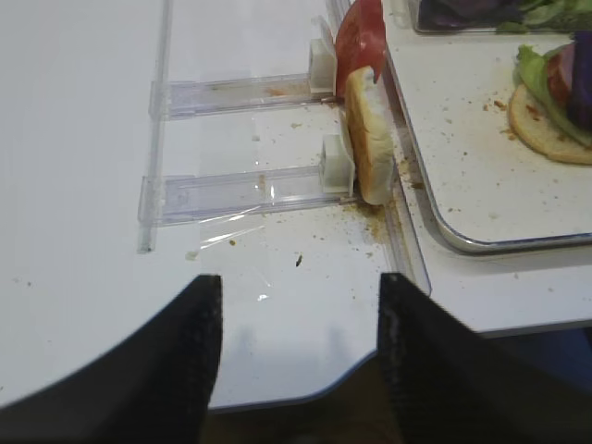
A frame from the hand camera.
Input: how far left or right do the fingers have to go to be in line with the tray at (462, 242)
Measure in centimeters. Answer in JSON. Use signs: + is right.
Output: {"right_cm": 10.7}
